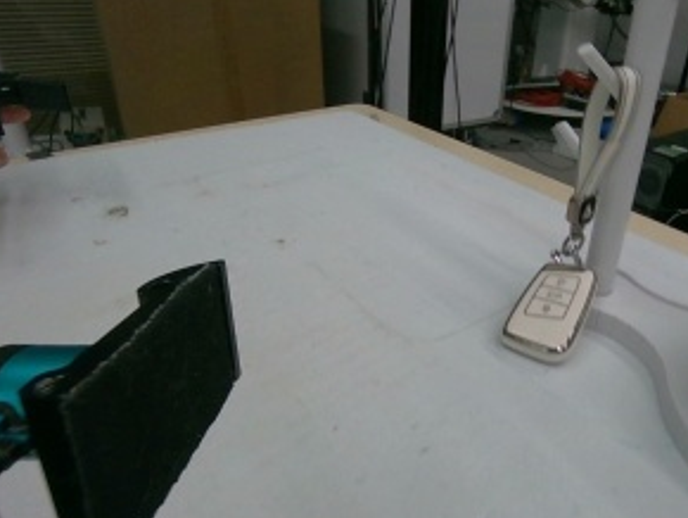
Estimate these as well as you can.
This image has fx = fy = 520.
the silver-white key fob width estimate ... 39 millimetres.
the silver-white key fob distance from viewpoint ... 302 millimetres.
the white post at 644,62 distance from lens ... 264 millimetres.
